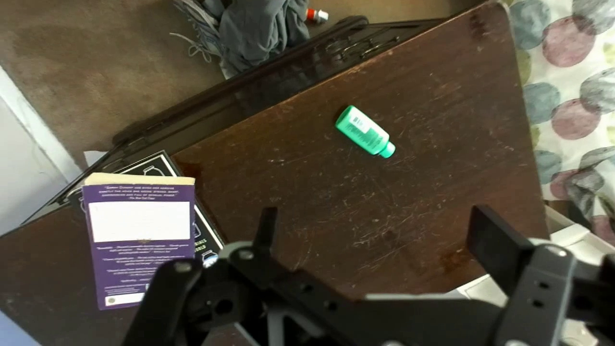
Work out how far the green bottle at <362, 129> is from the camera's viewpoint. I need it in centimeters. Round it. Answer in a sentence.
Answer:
The z-distance from the camera to the green bottle at <362, 129> is 51 centimeters.
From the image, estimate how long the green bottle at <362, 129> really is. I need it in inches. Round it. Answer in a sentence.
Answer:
The longest measurement of the green bottle at <362, 129> is around 3 inches.
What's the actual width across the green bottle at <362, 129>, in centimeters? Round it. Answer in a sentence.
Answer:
The real width of the green bottle at <362, 129> is roughly 4 centimeters.
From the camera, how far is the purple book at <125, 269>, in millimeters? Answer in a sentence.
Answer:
Relative to the camera, the purple book at <125, 269> sits at a depth of 528 millimeters.
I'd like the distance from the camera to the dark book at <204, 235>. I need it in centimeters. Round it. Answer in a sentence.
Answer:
Seen from the camera, the dark book at <204, 235> lies at a depth of 55 centimeters.
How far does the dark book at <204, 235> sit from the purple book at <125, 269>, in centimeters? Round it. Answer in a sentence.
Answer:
The purple book at <125, 269> and the dark book at <204, 235> sit about 12 centimeters from each other.
